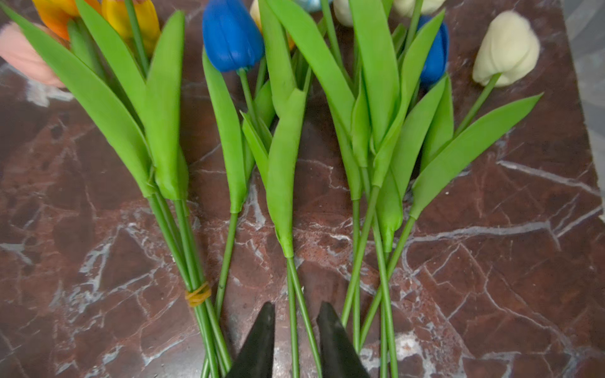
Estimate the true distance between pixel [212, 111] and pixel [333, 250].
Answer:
about 141 mm
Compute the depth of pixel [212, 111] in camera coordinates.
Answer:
about 170 mm
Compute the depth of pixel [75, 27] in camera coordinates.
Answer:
about 137 mm
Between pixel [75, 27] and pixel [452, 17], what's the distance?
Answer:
about 277 mm
